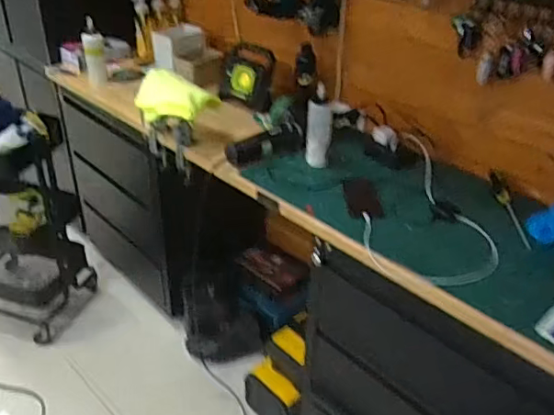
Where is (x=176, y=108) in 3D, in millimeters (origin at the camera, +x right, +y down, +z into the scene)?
(-264, -260, 1409)

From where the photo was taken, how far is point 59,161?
2169 mm

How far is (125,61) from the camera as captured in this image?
81.60 inches

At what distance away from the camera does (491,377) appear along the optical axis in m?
1.121

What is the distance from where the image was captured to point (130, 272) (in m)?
2.333

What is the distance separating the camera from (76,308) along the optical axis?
2.062 metres

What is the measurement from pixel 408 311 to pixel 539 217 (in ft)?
1.168

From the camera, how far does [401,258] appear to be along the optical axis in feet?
3.705

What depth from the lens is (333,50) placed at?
161.7 centimetres

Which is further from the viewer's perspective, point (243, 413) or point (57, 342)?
point (57, 342)

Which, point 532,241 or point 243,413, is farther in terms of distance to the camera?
point 243,413

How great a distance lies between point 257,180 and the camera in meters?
1.401

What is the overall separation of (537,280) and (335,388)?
22.91 inches

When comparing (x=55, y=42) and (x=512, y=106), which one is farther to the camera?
(x=55, y=42)

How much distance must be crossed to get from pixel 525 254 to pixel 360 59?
74.2 centimetres

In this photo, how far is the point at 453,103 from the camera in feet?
4.592

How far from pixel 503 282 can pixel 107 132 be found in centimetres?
151.5

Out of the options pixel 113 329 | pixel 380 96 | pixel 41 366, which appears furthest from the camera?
pixel 113 329

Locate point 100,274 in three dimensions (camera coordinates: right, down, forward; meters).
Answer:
(-0.785, 0.296, 2.375)

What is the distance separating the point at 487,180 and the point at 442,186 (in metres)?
0.133

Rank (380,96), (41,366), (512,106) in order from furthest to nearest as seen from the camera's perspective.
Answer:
(41,366)
(380,96)
(512,106)

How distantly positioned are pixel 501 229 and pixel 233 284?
0.980m

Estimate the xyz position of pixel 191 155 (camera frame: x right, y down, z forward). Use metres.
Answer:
(-0.236, -0.143, 1.477)
